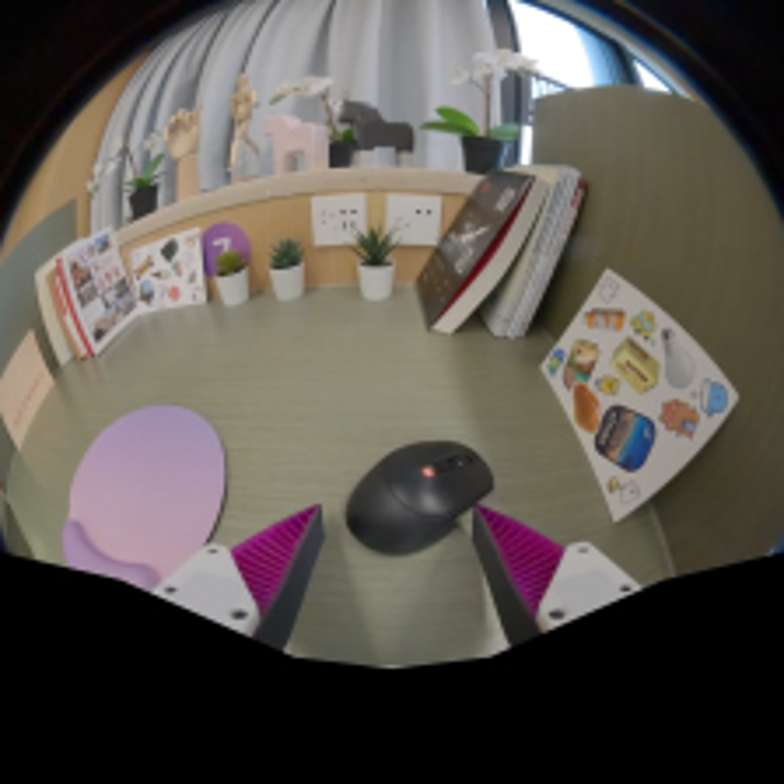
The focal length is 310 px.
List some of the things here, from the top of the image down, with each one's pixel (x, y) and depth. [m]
white power outlet: [334, 218], 0.435 m
white power outlet: [411, 218], 0.442 m
book: [481, 243], 0.331 m
small potted succulent: [285, 260], 0.440 m
book: [547, 264], 0.321 m
small potted succulent: [232, 267], 0.438 m
small potted succulent: [376, 271], 0.434 m
book: [166, 271], 0.449 m
book: [502, 306], 0.371 m
black computer mouse: [414, 498], 0.178 m

